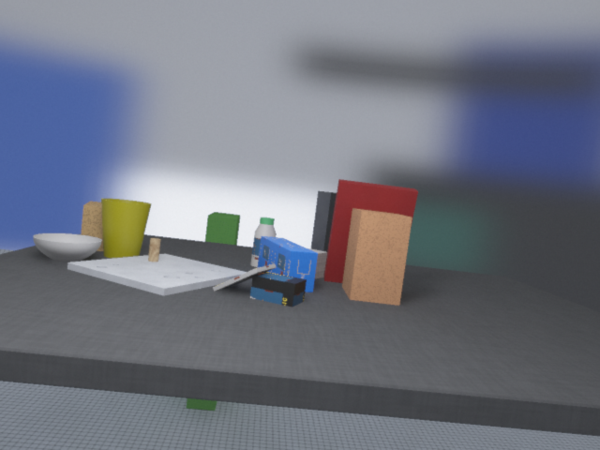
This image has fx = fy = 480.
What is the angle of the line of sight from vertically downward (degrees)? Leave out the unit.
86
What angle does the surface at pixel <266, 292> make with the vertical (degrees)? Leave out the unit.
0
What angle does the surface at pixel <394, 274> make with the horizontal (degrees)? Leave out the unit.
90
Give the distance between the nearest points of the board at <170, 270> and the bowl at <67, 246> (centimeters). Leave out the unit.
2.0
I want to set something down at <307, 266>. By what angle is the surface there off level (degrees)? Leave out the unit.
90
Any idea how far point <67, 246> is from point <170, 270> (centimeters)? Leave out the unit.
16.4
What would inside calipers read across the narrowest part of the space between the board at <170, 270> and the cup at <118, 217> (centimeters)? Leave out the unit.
1.8
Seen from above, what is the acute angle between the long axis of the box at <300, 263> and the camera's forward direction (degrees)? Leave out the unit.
21
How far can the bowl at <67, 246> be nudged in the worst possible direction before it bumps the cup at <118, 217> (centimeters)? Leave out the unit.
1.9
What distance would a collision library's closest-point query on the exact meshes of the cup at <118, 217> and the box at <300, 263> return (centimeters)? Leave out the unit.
21.5
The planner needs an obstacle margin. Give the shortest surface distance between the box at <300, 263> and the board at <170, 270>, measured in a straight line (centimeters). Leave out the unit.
4.1
